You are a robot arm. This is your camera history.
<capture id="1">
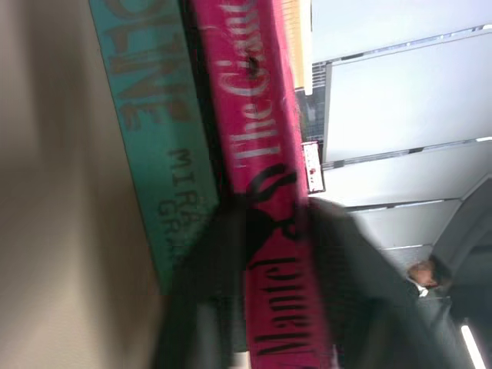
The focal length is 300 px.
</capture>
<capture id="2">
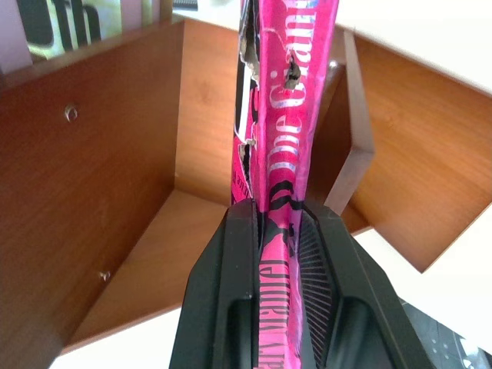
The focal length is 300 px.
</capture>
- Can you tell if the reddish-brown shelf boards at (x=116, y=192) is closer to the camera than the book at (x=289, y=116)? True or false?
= False
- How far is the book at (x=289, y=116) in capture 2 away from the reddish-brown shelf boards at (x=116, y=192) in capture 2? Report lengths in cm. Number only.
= 17.0
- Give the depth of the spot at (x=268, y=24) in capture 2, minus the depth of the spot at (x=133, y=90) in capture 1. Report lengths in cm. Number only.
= -3.7
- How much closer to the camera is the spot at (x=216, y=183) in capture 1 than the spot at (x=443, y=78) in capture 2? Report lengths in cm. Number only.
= 13.6
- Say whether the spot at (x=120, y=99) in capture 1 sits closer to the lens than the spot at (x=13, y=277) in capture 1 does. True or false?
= False
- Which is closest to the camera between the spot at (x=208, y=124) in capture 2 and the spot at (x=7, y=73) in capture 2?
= spot at (x=7, y=73) in capture 2
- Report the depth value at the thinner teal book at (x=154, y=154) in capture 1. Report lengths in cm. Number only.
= 11.6
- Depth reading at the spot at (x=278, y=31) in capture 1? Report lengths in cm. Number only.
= 8.9
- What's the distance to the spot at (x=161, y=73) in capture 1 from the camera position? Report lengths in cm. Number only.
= 11.1
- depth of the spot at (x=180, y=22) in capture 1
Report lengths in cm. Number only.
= 10.8
